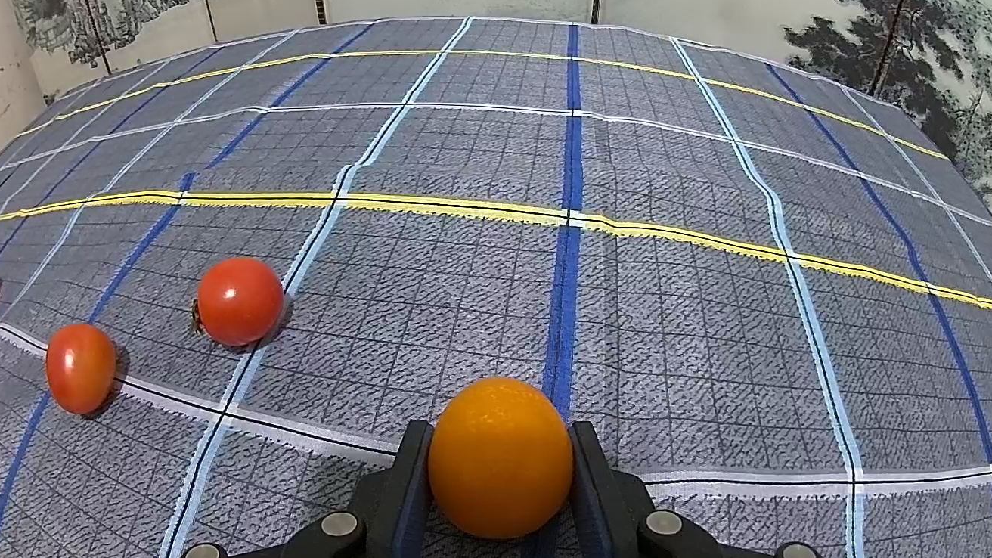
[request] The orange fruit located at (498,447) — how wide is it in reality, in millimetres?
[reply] 32mm.
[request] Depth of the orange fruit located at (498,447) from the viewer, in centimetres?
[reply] 9.4cm.
